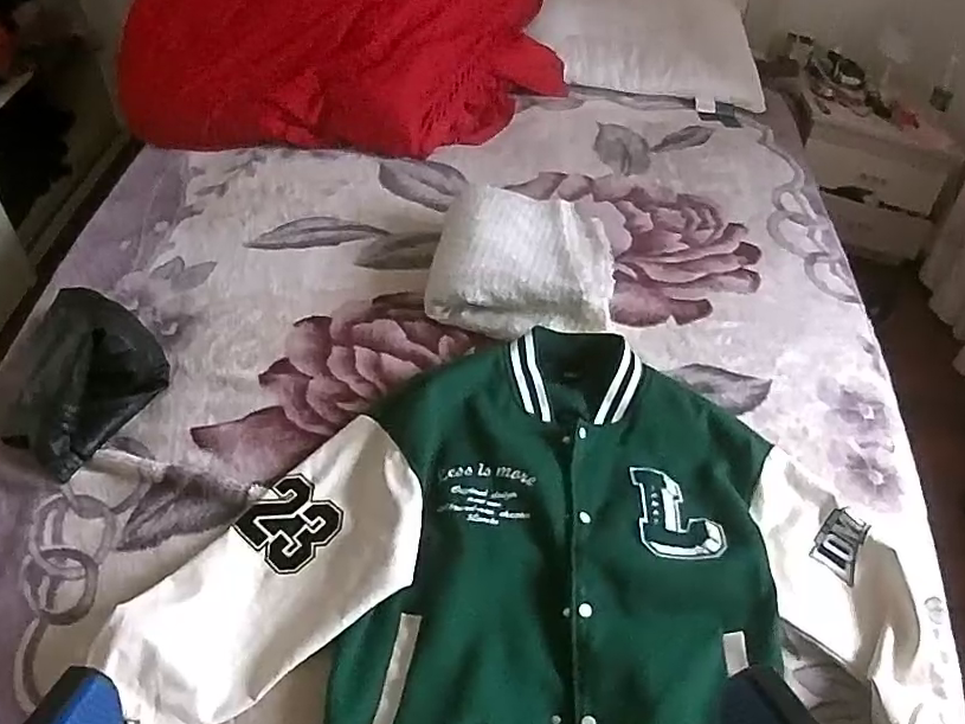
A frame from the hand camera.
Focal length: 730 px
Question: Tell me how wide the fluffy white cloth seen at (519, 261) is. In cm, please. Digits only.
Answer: 23.0

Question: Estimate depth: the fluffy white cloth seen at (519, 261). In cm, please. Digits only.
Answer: 89.6

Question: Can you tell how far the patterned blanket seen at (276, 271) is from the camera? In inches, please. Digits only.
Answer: 39.6

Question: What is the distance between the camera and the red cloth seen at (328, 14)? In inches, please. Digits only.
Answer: 44.1

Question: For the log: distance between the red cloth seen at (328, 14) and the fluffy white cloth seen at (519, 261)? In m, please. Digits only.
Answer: 0.650

